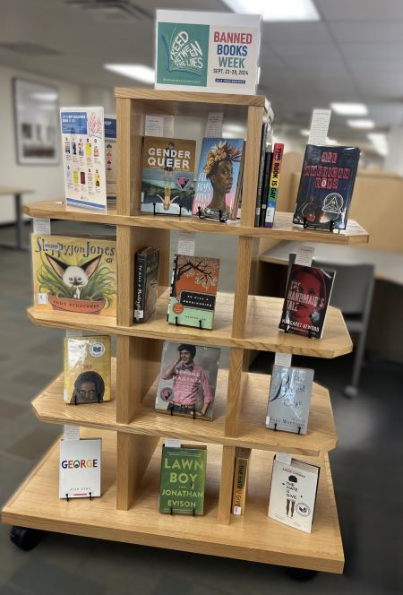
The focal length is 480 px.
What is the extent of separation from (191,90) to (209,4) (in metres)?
2.79

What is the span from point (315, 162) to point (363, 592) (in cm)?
142

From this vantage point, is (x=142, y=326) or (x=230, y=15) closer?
(x=230, y=15)

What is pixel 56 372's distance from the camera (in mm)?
3072

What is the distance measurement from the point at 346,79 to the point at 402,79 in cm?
68

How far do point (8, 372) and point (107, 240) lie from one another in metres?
1.83

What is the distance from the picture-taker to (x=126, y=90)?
137cm

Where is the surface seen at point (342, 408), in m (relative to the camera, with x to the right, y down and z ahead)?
(0.83, 0.65, 2.86)

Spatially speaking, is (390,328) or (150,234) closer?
(150,234)

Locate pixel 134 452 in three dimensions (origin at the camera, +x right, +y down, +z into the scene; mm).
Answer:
(-244, 565, 1765)

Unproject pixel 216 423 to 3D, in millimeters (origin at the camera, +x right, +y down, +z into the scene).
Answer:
(51, 437, 1677)

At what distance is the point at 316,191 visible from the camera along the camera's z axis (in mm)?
1434

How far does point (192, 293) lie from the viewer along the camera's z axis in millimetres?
1567

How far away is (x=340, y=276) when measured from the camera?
9.33 feet

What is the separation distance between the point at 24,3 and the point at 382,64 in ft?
11.9

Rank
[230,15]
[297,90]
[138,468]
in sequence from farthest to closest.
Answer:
1. [297,90]
2. [138,468]
3. [230,15]

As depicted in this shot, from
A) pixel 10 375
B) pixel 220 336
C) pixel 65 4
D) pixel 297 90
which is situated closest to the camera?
pixel 220 336

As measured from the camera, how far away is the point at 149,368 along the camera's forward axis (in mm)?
1867

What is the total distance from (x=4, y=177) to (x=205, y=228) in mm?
7468

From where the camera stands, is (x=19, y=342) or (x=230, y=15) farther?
(x=19, y=342)

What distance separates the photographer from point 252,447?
1610 millimetres

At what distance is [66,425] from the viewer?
5.58 ft

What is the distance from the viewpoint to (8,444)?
2307 millimetres
